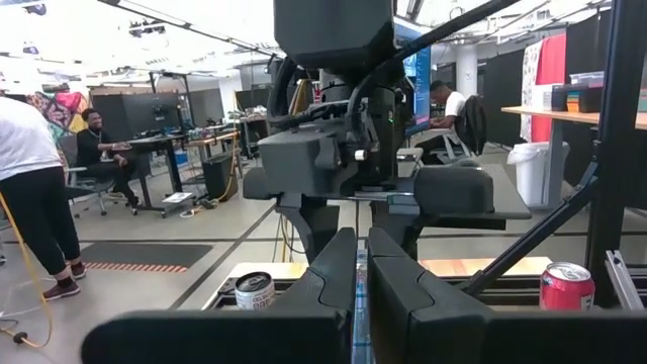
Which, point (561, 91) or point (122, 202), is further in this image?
point (122, 202)

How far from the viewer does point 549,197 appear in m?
3.045

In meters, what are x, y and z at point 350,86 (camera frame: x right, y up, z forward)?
(0.016, 0.068, 0.225)

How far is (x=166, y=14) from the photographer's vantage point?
4007 mm

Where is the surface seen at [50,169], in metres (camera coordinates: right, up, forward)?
(-1.930, 0.109, 2.261)

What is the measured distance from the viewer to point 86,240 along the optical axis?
134.72 inches

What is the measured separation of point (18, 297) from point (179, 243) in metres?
1.178

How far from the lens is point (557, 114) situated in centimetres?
225.2

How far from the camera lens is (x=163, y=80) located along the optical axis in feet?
16.643

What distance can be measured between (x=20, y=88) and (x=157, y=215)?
2.856m

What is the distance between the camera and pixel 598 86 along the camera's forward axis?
2.135 meters

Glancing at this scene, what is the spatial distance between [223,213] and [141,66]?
2978 millimetres

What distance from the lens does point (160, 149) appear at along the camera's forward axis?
12.979 ft

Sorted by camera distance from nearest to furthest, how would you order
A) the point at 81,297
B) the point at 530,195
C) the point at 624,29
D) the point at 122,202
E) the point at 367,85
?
the point at 367,85 → the point at 624,29 → the point at 81,297 → the point at 530,195 → the point at 122,202

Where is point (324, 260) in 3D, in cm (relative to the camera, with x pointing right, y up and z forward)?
(-0.1, -1.8, 7.9)

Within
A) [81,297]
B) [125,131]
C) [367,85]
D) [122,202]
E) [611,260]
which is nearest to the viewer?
[367,85]

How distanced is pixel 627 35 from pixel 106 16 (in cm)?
600.2

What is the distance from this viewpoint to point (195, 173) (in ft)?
16.473

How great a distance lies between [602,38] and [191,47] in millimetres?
5149

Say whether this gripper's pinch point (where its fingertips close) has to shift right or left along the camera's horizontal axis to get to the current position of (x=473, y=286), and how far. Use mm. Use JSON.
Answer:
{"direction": "right", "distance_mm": 265}

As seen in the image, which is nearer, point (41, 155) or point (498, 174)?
point (498, 174)

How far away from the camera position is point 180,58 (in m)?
5.128

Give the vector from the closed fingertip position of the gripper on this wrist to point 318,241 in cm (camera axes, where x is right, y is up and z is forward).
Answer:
(-1.6, -2.6, 15.3)

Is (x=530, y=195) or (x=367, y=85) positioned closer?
(x=367, y=85)

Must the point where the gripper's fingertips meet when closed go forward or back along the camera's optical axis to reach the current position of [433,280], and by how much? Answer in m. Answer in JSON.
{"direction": "back", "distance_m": 0.041}

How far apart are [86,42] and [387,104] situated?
20.056 feet

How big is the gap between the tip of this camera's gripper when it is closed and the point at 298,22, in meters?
0.113
